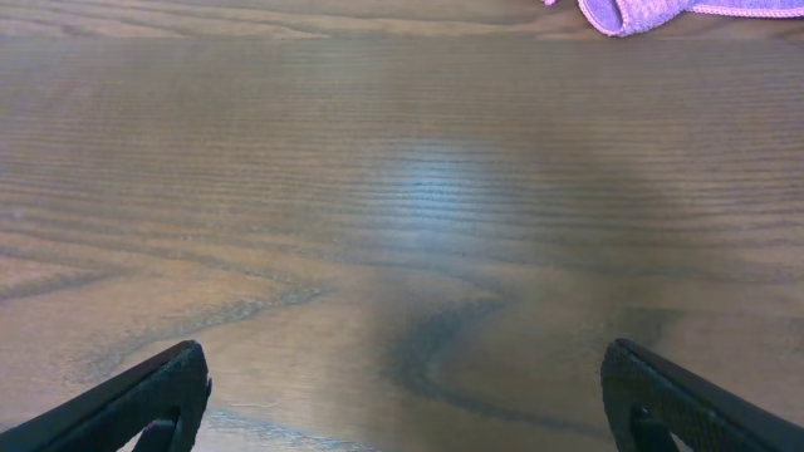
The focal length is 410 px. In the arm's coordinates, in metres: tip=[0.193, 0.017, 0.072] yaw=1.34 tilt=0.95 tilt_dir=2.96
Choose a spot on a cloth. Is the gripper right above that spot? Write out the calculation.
Cloth: at (621, 18)
Where the gripper would land: (412, 409)
Offset right in the picture ≈ 0.132 m
Offset up in the picture ≈ 0.221 m
Picture right, in the arm's axes = (cos(yaw), sin(yaw)) = (cos(1.34), sin(1.34)) = (0.229, 0.973)
Picture up, in the arm's axes = (-sin(yaw), cos(yaw)) = (-0.973, 0.229)
Move = offset right × picture right + offset up × picture up = 0.132 × (0.229, 0.973) + 0.221 × (-0.973, 0.229) = (-0.185, 0.179) m
Target = tip + move = (0.193, 0.017) + (-0.185, 0.179) = (0.008, 0.196) m
Length of the move = √((-0.185)² + 0.179²) = 0.257 m
Lined up (within 0.02 m)? 0.257 ≥ 0.02, so no
